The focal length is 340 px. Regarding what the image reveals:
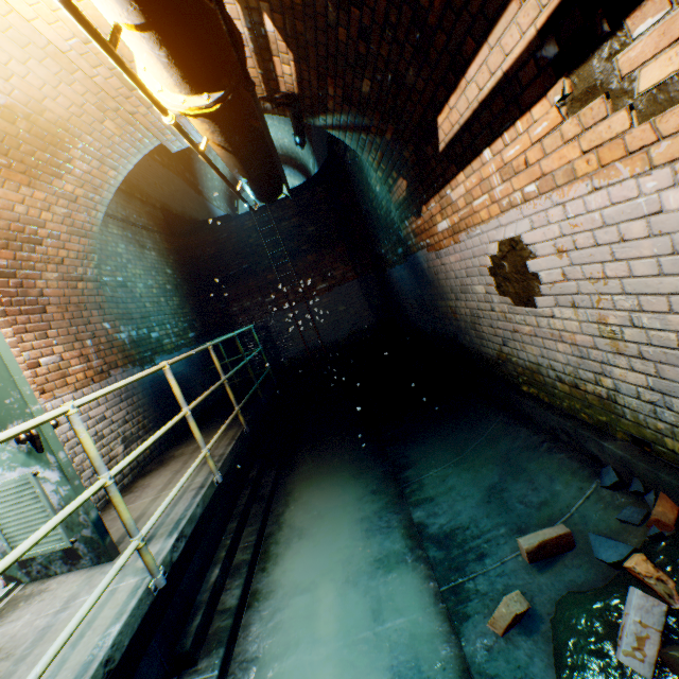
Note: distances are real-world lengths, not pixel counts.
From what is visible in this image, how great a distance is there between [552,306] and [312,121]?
3.68 metres

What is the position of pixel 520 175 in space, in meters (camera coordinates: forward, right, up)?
(2.16, 1.15, 1.04)

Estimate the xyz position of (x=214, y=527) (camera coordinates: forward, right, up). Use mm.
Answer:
(3531, -1297, -1959)

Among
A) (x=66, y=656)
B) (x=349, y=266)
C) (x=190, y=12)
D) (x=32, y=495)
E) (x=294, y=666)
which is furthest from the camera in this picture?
(x=349, y=266)

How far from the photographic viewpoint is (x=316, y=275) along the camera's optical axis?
30.1 ft

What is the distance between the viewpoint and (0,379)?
237 cm

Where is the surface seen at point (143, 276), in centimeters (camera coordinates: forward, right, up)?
(643, -371, 120)

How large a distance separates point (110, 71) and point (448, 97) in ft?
9.43

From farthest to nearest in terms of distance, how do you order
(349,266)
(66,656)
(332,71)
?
(349,266) > (332,71) > (66,656)

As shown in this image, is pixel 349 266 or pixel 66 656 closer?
pixel 66 656

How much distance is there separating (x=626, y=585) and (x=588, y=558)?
0.27 meters

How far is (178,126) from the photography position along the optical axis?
204 cm

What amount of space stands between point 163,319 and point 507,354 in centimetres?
600

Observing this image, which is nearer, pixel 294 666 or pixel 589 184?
pixel 589 184

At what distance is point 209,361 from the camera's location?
25.9ft

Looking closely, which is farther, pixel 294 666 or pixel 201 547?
pixel 201 547

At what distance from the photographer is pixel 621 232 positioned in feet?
5.42

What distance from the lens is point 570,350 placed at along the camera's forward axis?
239 cm

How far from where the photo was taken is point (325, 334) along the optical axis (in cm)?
941

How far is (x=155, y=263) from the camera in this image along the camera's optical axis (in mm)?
7094

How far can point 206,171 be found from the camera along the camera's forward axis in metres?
14.0

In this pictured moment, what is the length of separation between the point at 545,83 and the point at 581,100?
0.24 meters

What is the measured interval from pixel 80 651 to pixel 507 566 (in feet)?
8.43
